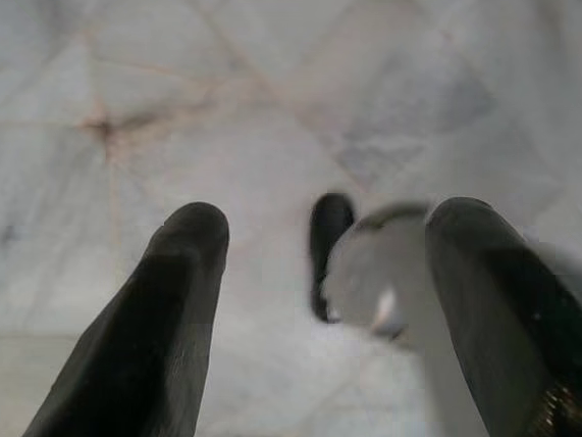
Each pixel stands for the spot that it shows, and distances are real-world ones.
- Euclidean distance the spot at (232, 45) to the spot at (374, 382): 55 centimetres
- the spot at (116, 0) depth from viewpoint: 58 centimetres
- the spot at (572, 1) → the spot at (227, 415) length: 82 centimetres
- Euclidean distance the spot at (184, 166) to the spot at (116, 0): 26 centimetres
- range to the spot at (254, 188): 61 centimetres
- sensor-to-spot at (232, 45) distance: 59 centimetres
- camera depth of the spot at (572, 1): 59 centimetres
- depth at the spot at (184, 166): 61 centimetres
